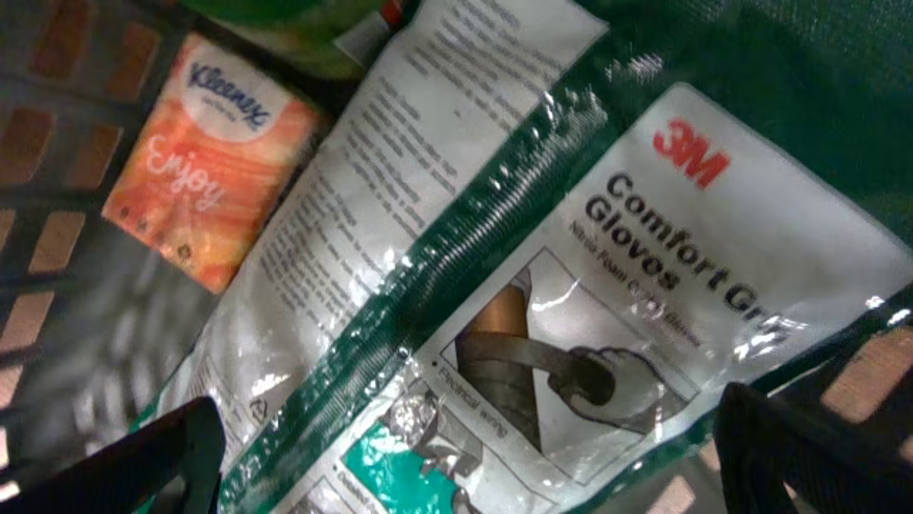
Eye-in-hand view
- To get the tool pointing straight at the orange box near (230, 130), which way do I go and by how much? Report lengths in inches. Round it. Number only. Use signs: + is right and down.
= (-3, -2)
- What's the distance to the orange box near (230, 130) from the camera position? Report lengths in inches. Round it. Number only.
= 6
